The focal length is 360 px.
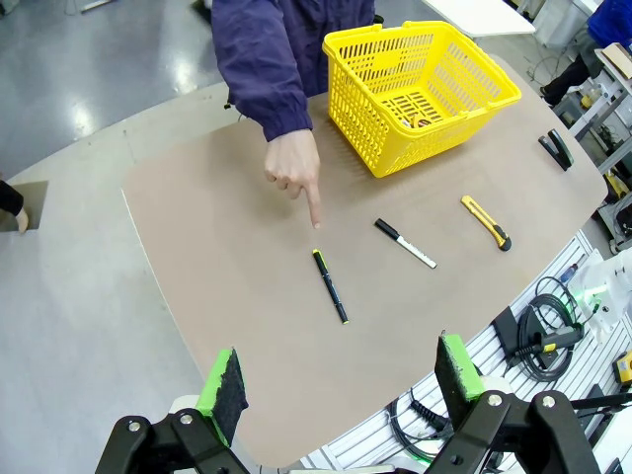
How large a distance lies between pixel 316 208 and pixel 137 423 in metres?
0.457

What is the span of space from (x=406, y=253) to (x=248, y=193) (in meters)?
0.305

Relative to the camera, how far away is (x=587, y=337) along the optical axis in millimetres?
779

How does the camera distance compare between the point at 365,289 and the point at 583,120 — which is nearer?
the point at 365,289

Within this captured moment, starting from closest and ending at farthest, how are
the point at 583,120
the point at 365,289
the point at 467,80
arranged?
the point at 365,289, the point at 467,80, the point at 583,120

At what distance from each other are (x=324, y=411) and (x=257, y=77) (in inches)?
20.25

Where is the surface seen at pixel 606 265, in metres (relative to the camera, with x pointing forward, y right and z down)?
(0.749, 0.810, 0.070)

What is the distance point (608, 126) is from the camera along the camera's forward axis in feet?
7.707

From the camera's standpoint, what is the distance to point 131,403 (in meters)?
1.193

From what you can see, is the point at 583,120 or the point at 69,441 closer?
the point at 69,441

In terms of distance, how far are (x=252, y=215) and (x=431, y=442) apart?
0.569 m

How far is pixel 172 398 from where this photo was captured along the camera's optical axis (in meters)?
1.235

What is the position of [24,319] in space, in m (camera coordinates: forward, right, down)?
(1.216, -1.311, 0.361)

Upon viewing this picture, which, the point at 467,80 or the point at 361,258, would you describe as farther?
the point at 467,80

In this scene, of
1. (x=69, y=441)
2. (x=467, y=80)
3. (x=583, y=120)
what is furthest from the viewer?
(x=583, y=120)

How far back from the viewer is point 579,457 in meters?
0.060

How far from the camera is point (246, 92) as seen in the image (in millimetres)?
491

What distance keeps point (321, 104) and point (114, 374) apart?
50.03 inches

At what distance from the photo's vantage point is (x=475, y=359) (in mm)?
721

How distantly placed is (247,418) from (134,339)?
1034 millimetres

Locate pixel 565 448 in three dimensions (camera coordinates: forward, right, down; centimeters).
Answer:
(6.5, 6.6, 5.5)

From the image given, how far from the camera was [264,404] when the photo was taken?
0.497m

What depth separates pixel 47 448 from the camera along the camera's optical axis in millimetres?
1020
